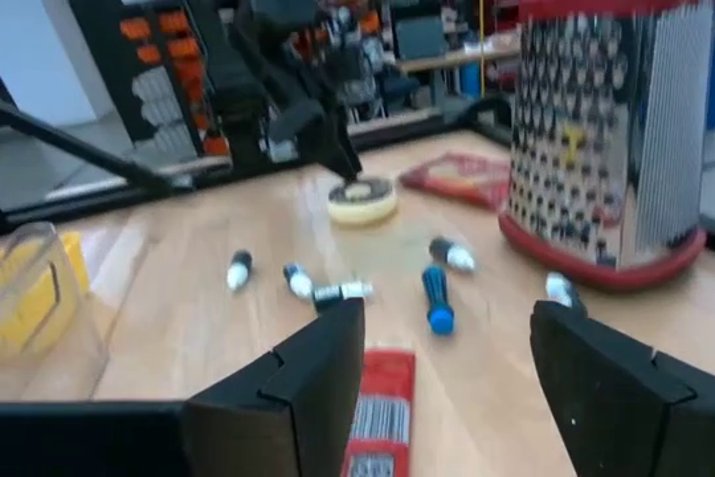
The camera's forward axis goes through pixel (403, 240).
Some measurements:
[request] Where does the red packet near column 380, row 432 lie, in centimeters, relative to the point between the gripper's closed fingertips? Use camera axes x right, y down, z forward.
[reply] -2.3, 8.4, 11.8
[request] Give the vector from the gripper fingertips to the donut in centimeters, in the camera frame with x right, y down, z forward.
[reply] -5.6, -6.3, 36.4
